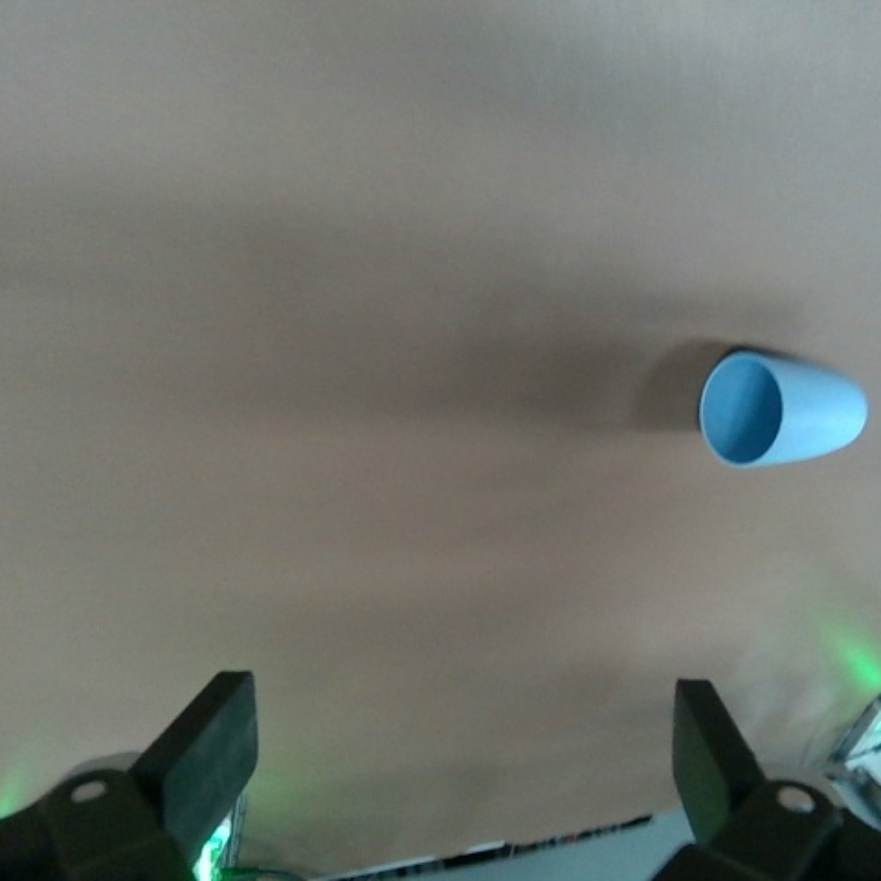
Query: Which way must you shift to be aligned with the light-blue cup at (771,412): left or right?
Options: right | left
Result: right
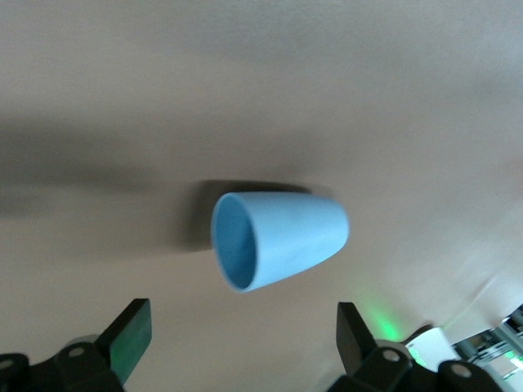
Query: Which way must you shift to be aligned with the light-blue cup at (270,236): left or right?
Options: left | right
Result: right
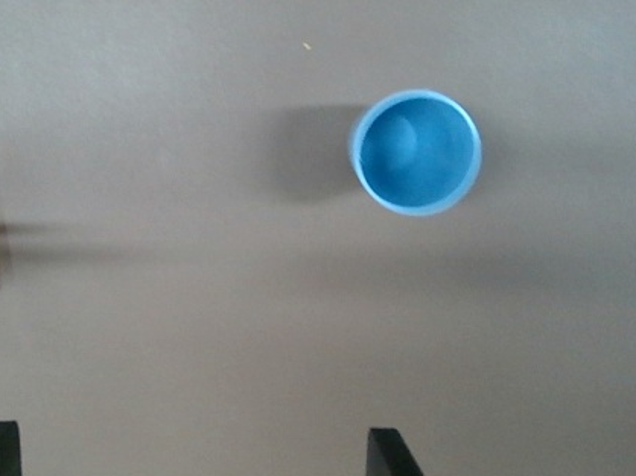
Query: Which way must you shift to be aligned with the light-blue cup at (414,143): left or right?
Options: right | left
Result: right
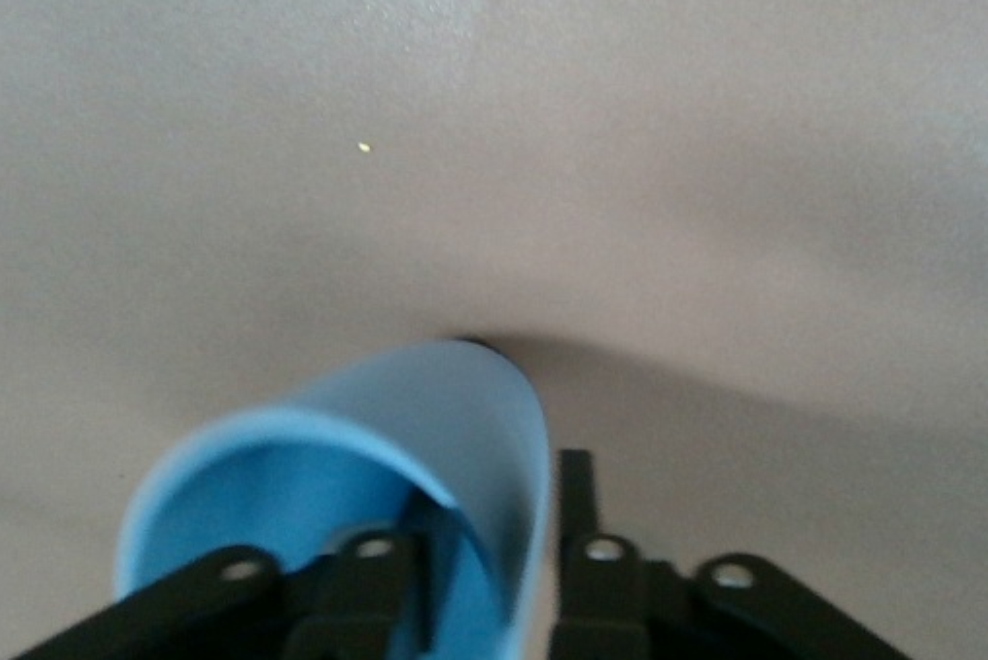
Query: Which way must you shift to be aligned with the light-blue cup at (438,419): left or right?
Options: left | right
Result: left
